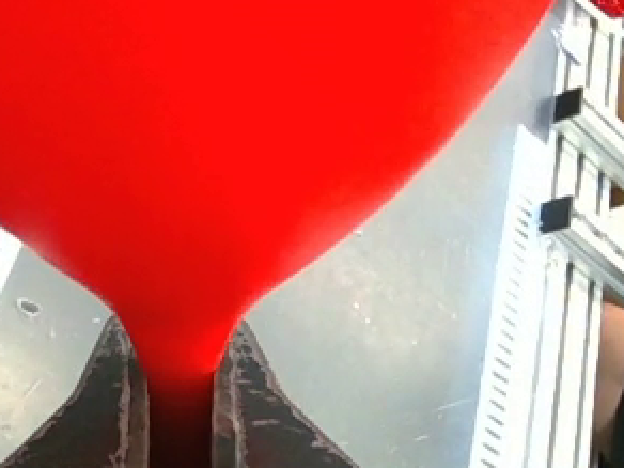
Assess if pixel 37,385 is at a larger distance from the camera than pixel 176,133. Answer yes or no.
Yes.

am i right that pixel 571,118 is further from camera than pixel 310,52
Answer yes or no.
Yes.

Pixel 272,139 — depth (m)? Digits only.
0.081

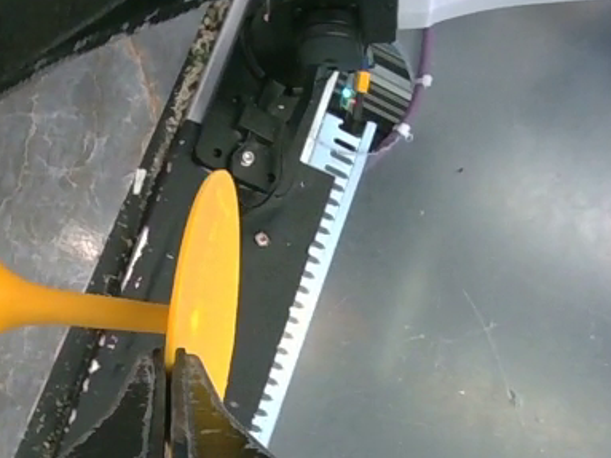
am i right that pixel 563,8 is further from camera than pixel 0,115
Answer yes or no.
Yes.

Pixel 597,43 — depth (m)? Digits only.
0.610

